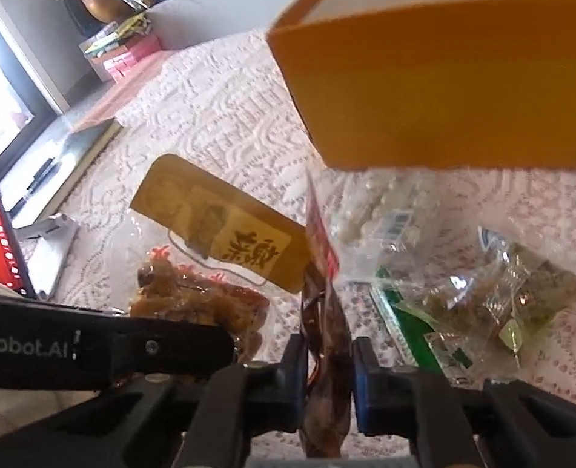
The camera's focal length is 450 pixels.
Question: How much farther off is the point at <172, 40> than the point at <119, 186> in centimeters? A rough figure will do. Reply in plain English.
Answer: by 163 centimetres

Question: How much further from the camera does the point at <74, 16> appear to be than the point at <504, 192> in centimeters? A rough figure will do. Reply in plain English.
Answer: About 203 centimetres further away.

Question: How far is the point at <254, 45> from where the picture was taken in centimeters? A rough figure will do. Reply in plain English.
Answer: That's 60 centimetres.

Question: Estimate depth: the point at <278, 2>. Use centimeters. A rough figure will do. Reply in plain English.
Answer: Depth: 176 centimetres.

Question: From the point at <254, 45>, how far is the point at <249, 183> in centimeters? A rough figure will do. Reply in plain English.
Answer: Best guess: 32 centimetres.

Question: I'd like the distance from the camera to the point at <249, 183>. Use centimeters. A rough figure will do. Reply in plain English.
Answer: The depth is 36 centimetres.

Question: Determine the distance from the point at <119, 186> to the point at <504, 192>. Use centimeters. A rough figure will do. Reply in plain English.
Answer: Somewhere around 38 centimetres.

